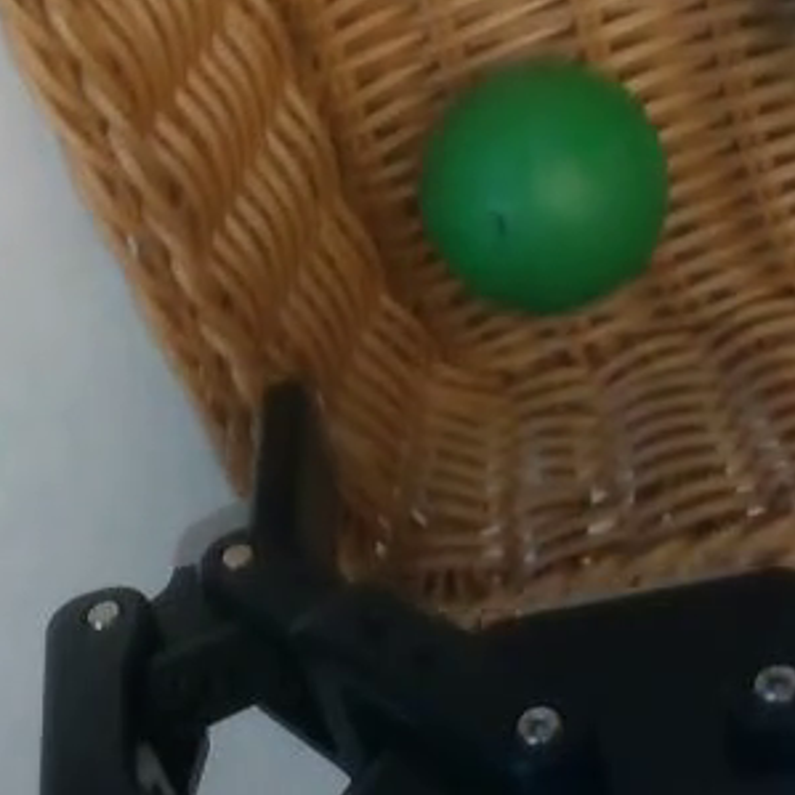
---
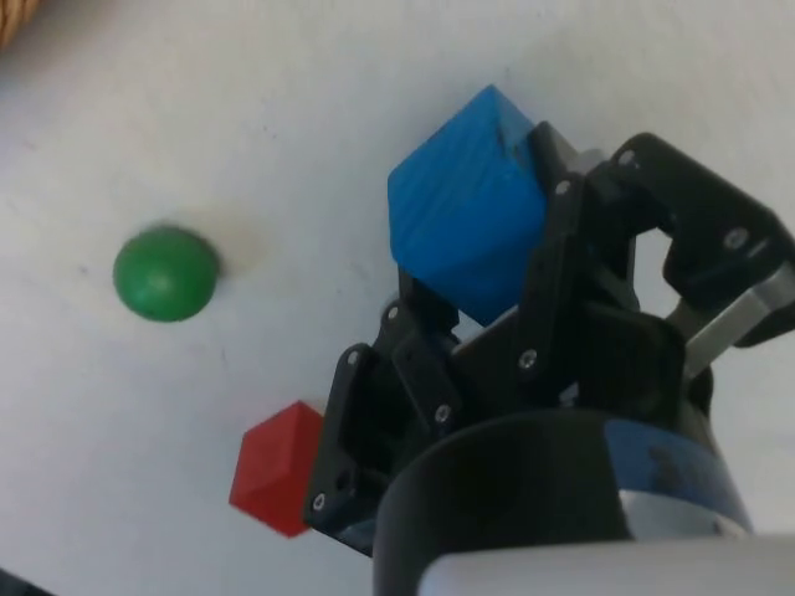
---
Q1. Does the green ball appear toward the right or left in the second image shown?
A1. Left

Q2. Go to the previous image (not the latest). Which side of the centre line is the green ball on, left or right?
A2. Right

